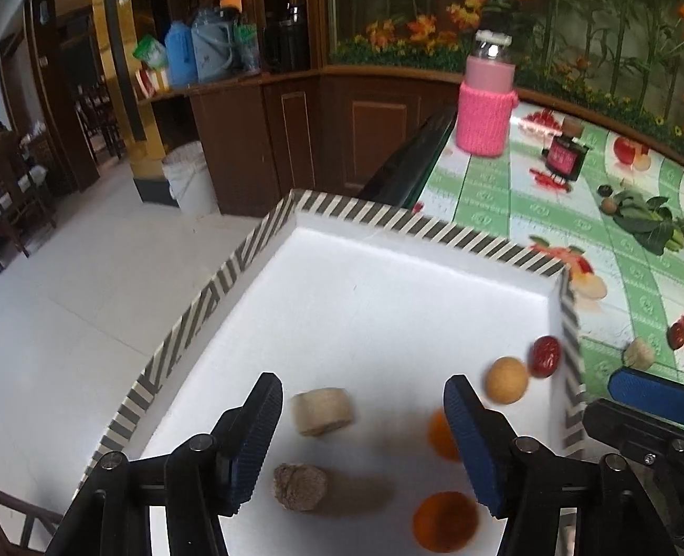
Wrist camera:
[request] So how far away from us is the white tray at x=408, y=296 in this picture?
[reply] The depth of the white tray at x=408, y=296 is 22.5 centimeters.
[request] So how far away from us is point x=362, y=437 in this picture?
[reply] The depth of point x=362, y=437 is 15.7 centimeters.
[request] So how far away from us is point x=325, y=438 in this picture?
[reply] The depth of point x=325, y=438 is 15.6 centimeters.
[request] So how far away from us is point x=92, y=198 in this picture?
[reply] The depth of point x=92, y=198 is 223.4 centimeters.
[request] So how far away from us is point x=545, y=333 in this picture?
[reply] The depth of point x=545, y=333 is 19.7 centimeters.
